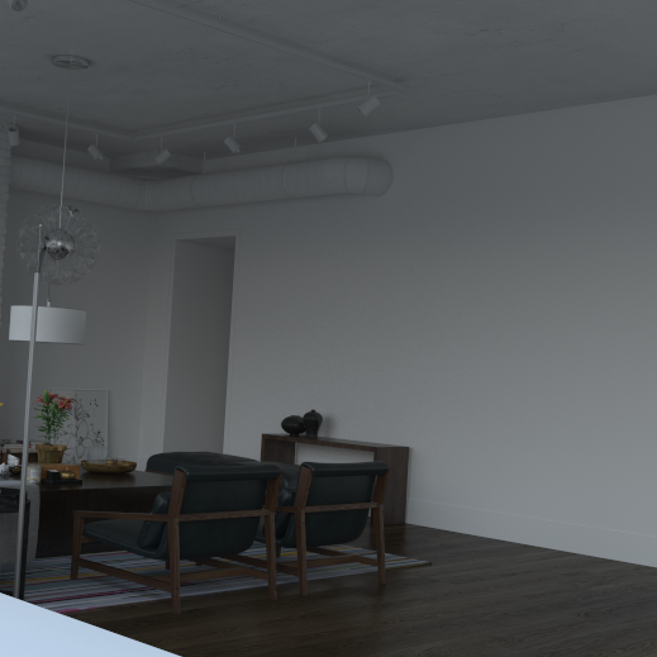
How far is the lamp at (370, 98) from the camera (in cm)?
747.4
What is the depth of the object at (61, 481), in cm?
698.5
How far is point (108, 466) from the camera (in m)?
7.779
